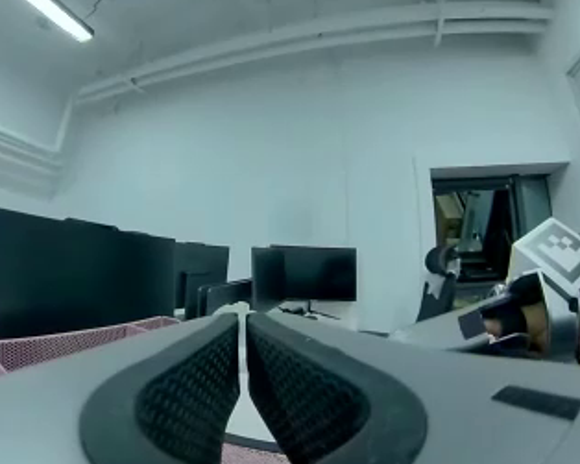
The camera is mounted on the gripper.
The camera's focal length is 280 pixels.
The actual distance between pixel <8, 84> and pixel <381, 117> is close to 3.45 m.
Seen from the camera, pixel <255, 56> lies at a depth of 1.97 m.
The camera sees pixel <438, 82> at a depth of 1.95 m.
